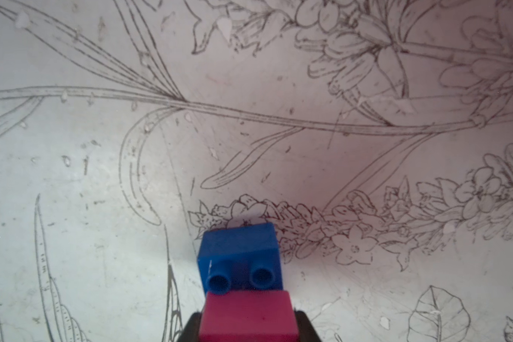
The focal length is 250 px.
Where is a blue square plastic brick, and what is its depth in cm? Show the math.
Position in the image: (240, 260)
Endpoints: (198, 263), (279, 255)
Apparent size = √((279 - 198)² + (263 - 255)²) = 81 px
Physical size ≈ 3.1 cm
Distance from the camera = focal length · physical size / apparent size = 250 · 3.1 / 81 = 9.6 cm
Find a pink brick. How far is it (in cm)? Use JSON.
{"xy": [247, 329], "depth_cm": 7.8}
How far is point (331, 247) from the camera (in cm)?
11.7
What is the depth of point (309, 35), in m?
0.090
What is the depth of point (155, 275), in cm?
12.0
